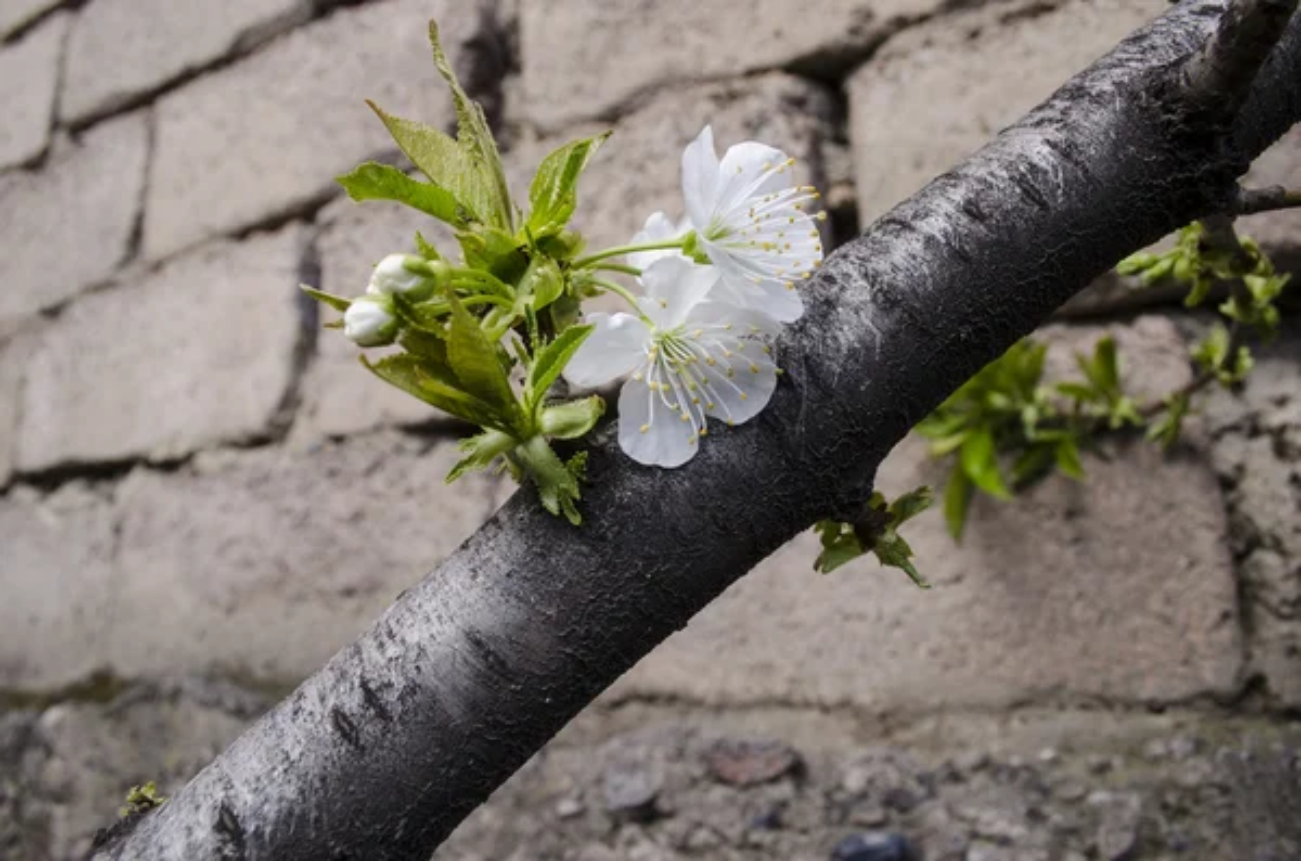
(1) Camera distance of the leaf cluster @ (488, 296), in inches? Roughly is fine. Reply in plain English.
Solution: The distance from the camera to the leaf cluster @ (488, 296) is 12in.
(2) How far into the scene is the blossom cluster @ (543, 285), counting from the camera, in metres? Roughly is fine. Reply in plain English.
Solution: Seen from the camera, the blossom cluster @ (543, 285) lies at a depth of 0.30m.
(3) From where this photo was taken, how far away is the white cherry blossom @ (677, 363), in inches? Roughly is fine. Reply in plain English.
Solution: The depth of the white cherry blossom @ (677, 363) is 12in.
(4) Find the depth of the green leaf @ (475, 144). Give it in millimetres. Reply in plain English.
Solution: From the lens, the green leaf @ (475, 144) is about 316mm away.
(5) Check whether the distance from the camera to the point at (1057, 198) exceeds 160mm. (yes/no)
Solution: yes
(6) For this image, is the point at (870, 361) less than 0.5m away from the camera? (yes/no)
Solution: yes
